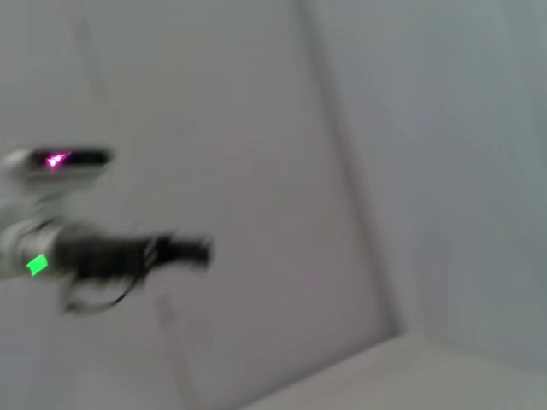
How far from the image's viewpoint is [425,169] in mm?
700

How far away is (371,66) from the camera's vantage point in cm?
73.4

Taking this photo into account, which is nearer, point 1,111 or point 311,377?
point 1,111

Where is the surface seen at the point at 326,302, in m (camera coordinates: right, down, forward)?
(0.081, 0.168, 0.901)

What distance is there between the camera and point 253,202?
0.853 meters

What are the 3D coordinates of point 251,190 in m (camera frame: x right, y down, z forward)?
(-0.046, -0.025, 0.851)

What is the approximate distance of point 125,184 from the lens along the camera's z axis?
2.549 ft

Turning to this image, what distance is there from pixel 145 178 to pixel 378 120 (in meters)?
0.358

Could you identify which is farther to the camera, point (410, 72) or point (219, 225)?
point (219, 225)

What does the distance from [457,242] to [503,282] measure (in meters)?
0.076

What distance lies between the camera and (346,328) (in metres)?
0.914

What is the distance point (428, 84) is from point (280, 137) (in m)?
0.286

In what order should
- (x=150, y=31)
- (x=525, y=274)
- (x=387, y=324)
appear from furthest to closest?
(x=387, y=324) → (x=150, y=31) → (x=525, y=274)

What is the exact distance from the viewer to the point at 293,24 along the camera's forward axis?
0.869 m

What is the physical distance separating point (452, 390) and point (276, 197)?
391 millimetres

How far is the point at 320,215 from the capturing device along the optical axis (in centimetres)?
89.7

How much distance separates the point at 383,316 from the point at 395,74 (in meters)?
0.445

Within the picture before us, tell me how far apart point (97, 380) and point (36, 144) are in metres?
0.351

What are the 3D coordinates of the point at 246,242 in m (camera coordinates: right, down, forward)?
(-0.054, 0.059, 0.849)

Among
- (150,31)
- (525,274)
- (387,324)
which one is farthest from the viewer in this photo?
(387,324)

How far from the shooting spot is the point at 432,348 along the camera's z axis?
0.849 metres

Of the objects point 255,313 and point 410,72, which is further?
point 255,313

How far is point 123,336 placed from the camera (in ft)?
2.544
